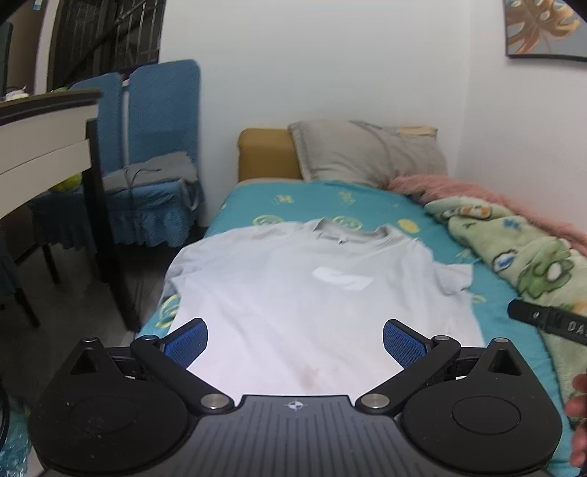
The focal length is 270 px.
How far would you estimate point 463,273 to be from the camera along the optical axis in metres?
0.516

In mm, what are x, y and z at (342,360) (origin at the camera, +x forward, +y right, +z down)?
(309, 54, 123)

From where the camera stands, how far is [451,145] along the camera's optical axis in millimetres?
1175

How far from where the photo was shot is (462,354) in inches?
3.27

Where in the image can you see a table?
(44, 139)

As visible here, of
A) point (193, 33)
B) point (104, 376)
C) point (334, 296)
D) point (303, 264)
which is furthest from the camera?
point (193, 33)

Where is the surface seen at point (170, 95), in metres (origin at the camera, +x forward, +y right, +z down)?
(0.973, -0.569, -0.725)

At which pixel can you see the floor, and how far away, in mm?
[73,294], 893 mm

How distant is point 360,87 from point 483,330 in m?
1.102

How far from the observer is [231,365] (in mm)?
286

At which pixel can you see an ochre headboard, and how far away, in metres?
(268,154), 1.035 metres

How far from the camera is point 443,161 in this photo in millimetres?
1059

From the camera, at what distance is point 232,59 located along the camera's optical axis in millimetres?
948

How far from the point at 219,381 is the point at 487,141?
137.7cm

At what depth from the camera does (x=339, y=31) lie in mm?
896

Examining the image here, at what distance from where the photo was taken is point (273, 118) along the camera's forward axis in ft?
3.603

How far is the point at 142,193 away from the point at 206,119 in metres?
0.513

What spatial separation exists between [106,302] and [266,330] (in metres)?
0.913

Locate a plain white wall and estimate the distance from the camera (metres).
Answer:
[330, 66], 0.985 metres

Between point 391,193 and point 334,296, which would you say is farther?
point 391,193

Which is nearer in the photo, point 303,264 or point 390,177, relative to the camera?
point 303,264
